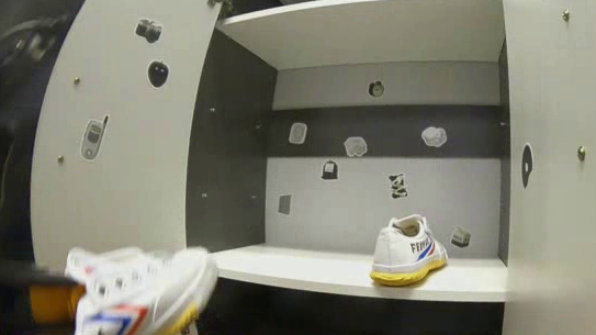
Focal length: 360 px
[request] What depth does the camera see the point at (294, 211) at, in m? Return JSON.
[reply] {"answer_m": 0.766}
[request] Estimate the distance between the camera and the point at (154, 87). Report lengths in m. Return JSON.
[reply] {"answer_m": 0.459}
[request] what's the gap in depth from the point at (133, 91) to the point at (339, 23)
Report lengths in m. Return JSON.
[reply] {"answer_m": 0.125}
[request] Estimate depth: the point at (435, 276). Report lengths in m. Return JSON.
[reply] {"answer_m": 0.435}
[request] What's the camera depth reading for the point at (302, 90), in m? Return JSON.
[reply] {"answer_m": 0.796}
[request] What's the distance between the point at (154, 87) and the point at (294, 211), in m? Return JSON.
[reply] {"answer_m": 0.437}
